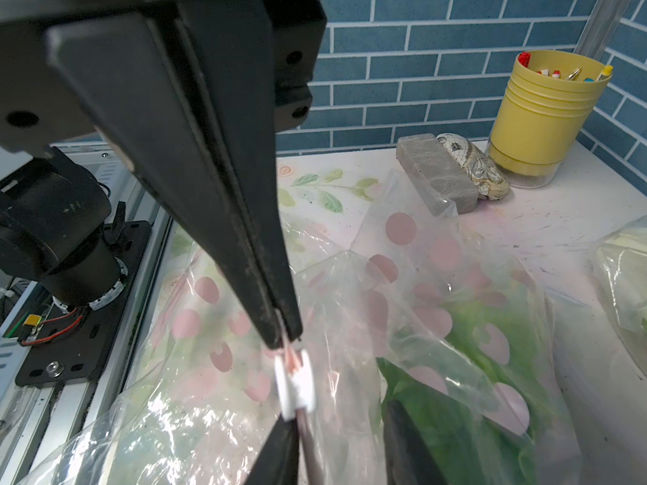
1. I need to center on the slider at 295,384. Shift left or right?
left
